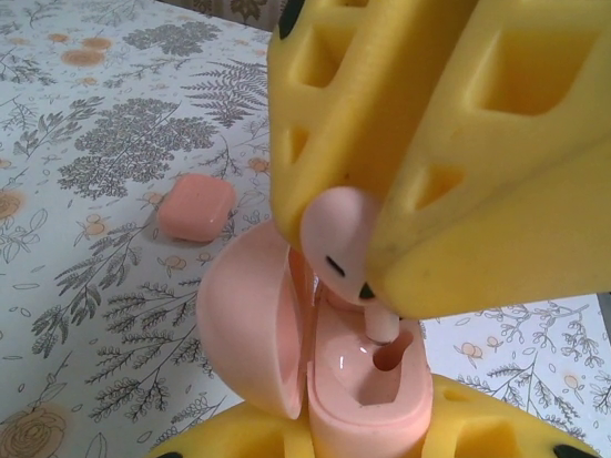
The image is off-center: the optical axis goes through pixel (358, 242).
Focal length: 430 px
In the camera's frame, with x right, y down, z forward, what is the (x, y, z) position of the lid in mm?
-15, 7, 65

